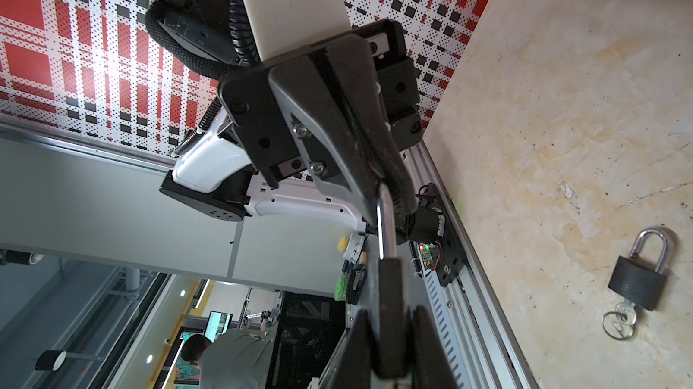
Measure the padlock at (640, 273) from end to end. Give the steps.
True size ≈ 6.0 cm
Edge pixels: (630, 300), (659, 227)
Apparent size = √((659 − 630)² + (300 − 227)²) = 79 px
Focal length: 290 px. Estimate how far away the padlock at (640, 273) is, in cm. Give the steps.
Depth = focal length × true size ÷ apparent size = 290 × 6.0 ÷ 79 = 22.0 cm
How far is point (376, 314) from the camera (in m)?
0.081
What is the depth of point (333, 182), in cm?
13.9
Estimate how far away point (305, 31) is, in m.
0.145
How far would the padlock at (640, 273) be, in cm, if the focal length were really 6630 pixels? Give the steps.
Depth = focal length × true size ÷ apparent size = 6630 × 6.0 ÷ 79 = 503.5 cm
